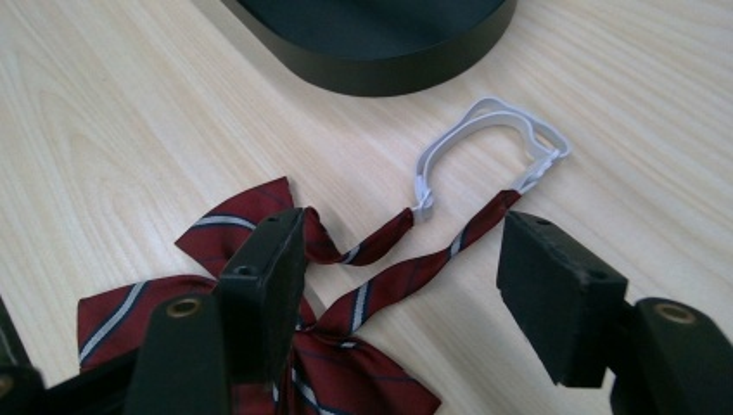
Let me know the depth of the point at <132, 90>.
A: 0.44 metres
B: 0.88 metres
C: 0.22 metres
C: 0.22 metres
How do the point at <222, 123> and the point at <707, 267> compare, which is closer to the camera?
A: the point at <222, 123>
B: the point at <707, 267>
B: the point at <707, 267>
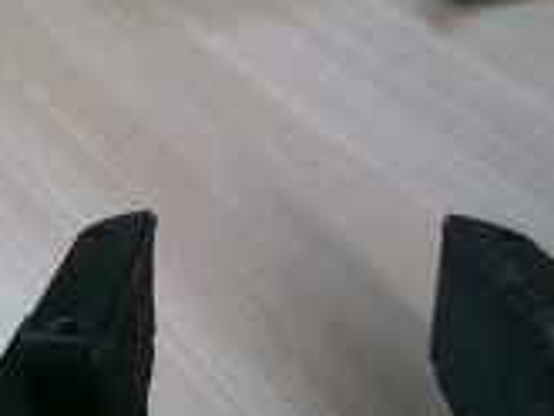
Let me know the depth of the point at <28, 105>.
A: 0.08 metres
B: 0.17 metres
C: 0.04 metres
D: 0.35 metres
B: 0.17 metres
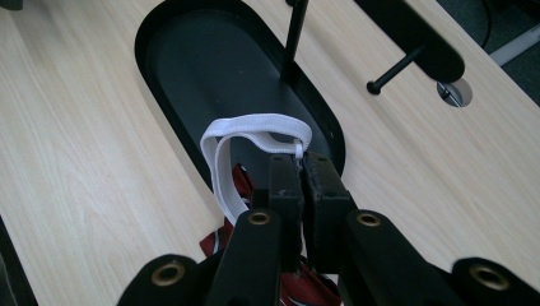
Let me know the depth of the hook peg at <387, 75>.
A: 0.14 metres
B: 0.10 metres
C: 0.21 metres
A: 0.14 metres
